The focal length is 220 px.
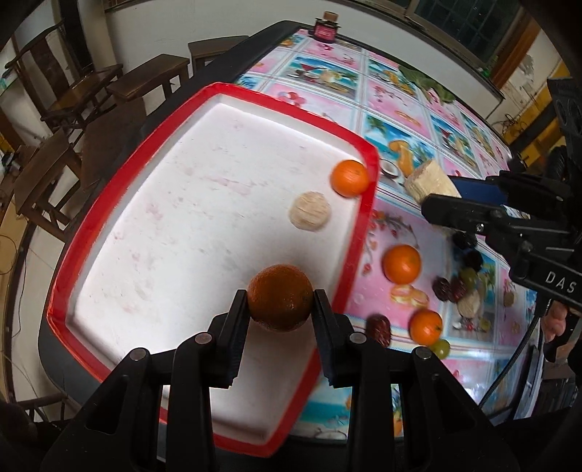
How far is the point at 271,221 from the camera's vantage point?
0.612ft

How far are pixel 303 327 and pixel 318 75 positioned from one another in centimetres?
37.7

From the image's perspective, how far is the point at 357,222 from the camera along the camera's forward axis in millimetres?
193

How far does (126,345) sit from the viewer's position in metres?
0.130

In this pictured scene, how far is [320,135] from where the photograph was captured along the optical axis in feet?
0.748

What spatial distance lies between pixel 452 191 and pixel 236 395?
0.665 ft

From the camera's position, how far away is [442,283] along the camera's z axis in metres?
0.183

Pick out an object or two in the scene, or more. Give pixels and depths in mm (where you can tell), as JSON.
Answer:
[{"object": "red date", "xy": [378, 328], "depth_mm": 159}, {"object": "green grape", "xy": [441, 348], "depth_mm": 154}, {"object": "red tray", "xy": [58, 287]}]

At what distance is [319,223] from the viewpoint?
0.571 feet

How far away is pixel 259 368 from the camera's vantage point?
145 mm

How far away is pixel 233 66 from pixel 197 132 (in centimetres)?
18.7

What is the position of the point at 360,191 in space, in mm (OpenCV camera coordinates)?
(74, -42, 194)

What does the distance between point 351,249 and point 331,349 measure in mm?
115

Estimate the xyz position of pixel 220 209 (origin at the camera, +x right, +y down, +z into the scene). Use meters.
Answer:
(-0.049, -0.024, 0.182)

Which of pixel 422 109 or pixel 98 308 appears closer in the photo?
pixel 98 308

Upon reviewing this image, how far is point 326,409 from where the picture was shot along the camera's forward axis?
0.140 metres

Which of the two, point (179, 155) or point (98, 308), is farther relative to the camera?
point (179, 155)
